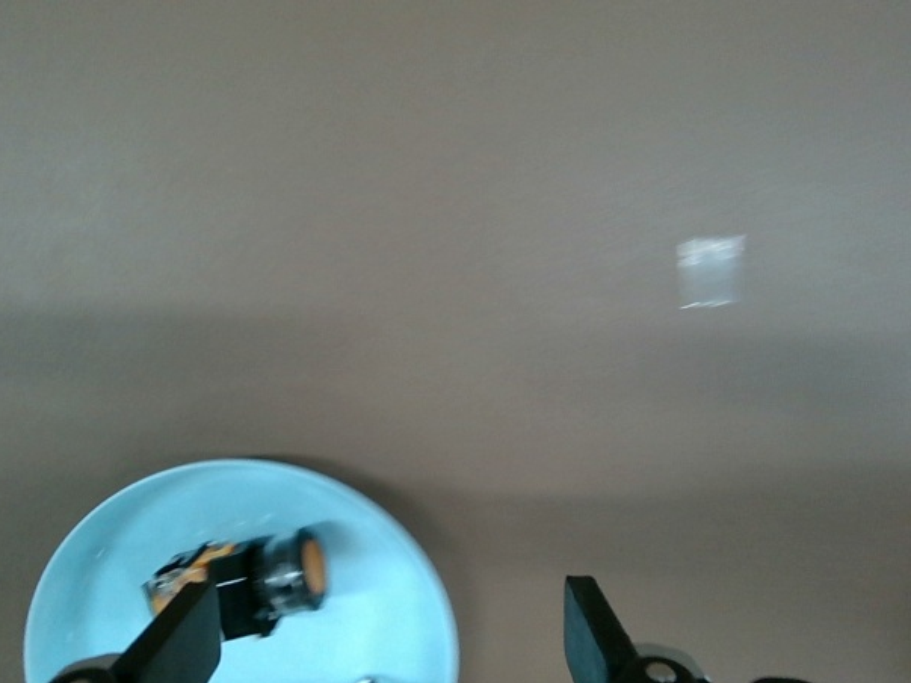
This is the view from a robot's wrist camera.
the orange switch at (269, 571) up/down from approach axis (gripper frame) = 1.1 in down
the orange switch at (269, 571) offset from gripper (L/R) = 2.2 in left
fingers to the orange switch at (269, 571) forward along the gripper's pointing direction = 2.8 in
